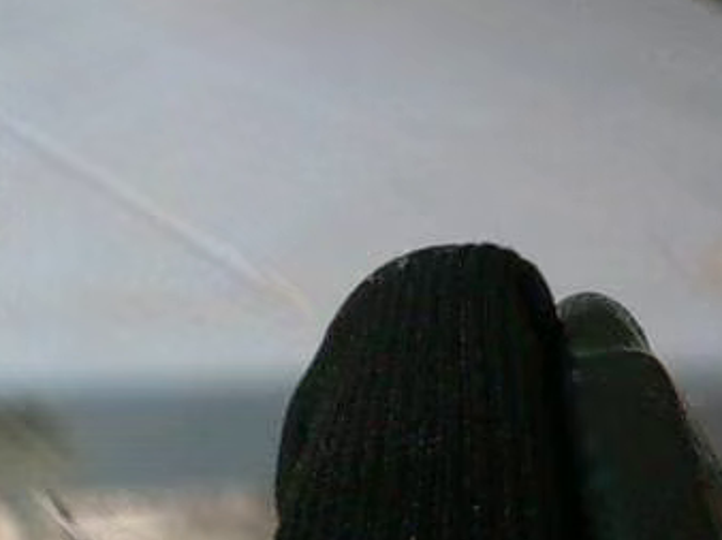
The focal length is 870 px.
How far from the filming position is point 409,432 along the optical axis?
6.1 cm

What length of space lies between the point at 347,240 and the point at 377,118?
0.364ft

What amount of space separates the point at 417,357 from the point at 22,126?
1.057ft

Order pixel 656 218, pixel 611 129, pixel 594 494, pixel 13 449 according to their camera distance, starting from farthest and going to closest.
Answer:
pixel 611 129 → pixel 656 218 → pixel 13 449 → pixel 594 494

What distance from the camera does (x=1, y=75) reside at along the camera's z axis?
0.411 m

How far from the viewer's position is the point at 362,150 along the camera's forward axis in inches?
13.53

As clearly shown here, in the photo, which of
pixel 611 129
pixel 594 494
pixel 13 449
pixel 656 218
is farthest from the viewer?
pixel 611 129

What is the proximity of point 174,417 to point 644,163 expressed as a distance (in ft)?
0.702

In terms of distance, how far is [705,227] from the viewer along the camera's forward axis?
0.294 meters

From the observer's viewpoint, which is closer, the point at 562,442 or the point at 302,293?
the point at 562,442

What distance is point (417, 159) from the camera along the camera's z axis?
33.9cm

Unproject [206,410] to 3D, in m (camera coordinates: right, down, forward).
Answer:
(-0.040, 0.037, 0.231)

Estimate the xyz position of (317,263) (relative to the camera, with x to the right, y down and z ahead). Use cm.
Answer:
(-1.3, -0.2, 26.5)

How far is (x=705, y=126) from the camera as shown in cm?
38.2

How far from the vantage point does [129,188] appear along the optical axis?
1.010 feet

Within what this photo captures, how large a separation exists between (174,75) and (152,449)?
0.767ft

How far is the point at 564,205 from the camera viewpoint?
1.005 feet

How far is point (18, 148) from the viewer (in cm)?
33.5

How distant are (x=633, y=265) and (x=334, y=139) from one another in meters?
0.138

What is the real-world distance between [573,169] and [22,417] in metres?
0.216

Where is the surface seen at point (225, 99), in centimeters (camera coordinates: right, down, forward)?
(-5.8, -7.5, 39.0)

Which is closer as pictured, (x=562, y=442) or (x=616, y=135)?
(x=562, y=442)

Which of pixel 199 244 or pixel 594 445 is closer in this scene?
pixel 594 445
